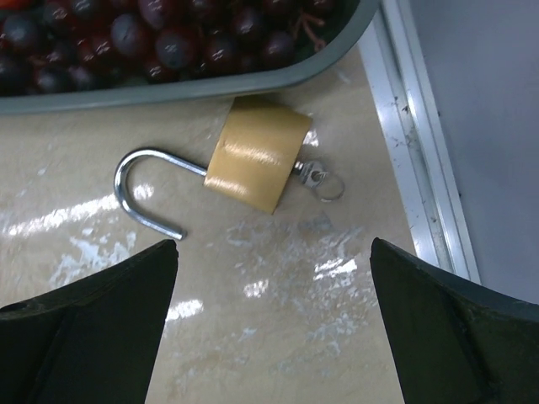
From where the picture was taken, the grey tray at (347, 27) is about 15 centimetres away.
The lateral shift required before the jaws line up with the grey tray is 3 centimetres right.
